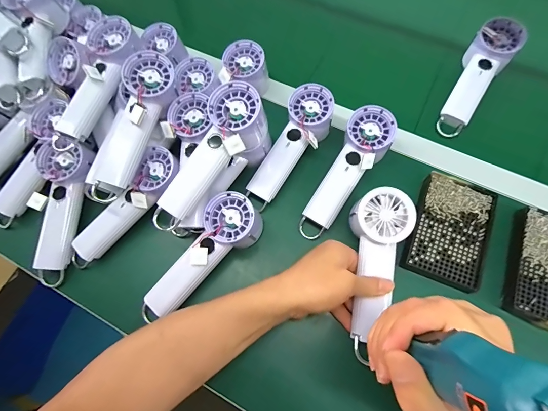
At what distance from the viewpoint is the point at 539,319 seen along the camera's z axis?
0.363m

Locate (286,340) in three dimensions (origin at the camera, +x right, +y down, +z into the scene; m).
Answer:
(0.016, 0.169, 0.390)

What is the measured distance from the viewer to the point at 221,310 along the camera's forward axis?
0.315 metres

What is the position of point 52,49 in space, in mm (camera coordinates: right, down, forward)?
(-311, -219, 437)

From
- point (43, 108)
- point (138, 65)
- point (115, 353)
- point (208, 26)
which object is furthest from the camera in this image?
point (208, 26)

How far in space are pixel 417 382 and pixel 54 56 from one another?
57.0 centimetres

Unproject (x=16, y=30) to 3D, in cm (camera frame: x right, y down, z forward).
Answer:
(-35.8, -24.5, 43.4)

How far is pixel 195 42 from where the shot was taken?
1.284 m

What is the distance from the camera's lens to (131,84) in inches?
15.46

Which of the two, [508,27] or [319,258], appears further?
[508,27]

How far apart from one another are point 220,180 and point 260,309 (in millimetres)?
185

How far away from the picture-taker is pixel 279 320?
33.6 centimetres

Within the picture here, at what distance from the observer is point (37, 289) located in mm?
787

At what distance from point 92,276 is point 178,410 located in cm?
27.5

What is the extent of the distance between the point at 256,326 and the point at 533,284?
33.8 cm

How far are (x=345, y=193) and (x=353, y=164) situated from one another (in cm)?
4.0

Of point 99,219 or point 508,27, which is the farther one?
point 508,27

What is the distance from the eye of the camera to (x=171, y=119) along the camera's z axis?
1.339 feet

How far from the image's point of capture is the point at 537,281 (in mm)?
379

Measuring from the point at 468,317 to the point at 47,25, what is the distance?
0.633 meters

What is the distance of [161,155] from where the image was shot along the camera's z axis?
0.421m

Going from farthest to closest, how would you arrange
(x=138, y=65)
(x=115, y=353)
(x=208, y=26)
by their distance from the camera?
1. (x=208, y=26)
2. (x=138, y=65)
3. (x=115, y=353)
